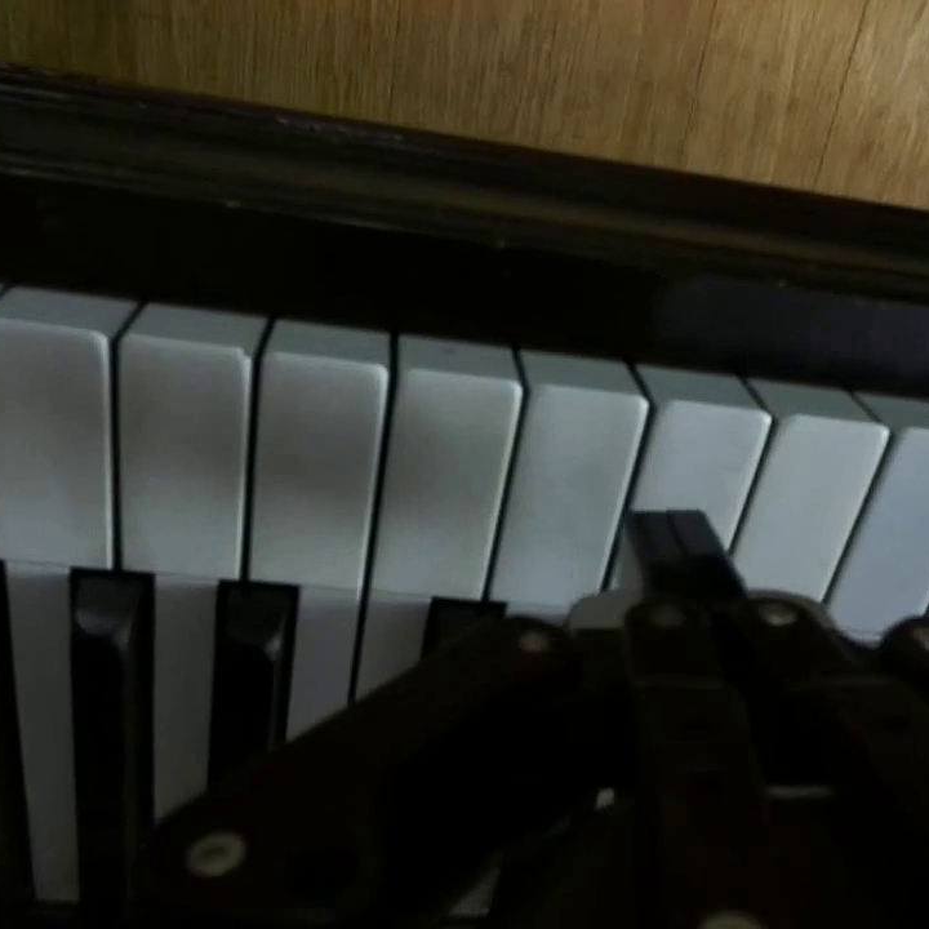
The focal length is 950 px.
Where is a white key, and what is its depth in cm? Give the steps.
Location: (454, 423)
Endpoints: (378, 513), (496, 529)
Apparent span = sqrt((496 - 378)**2 + (529 - 513)**2) = 119 px
Real span ~ 2.2 cm
Distance = focal length * real span / apparent span = 950 * 2.2 / 119 = 17.6 cm
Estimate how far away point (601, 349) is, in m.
0.183
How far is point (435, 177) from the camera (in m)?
0.199
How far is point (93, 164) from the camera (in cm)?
16.3
